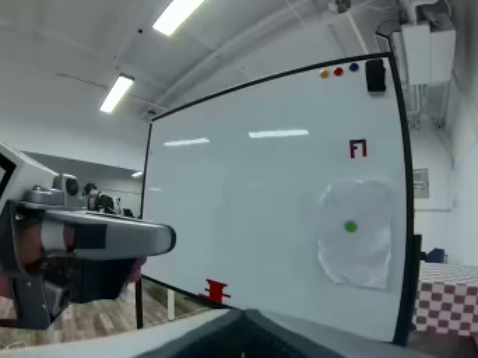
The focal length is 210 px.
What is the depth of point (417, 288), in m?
0.452
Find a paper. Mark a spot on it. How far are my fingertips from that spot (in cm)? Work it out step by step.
Where the fingertips would meet: at (231, 304), depth ≈ 10.7 cm
Paper: at (357, 210), depth ≈ 55.6 cm
Ahead = object depth − fingertip depth = 55.6 − 10.7 = 44.9 cm
Right of the fingertips ≈ 32.7 cm
Down from the fingertips ≈ -3.8 cm
Distance = √(ahead² + right² + down²) = √(44.9² + 32.7² + (-3.8)²) = 55.7 cm
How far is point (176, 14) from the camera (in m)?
1.402
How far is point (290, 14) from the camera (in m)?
1.987
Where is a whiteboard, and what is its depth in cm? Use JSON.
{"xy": [241, 162], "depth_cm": 78.7}
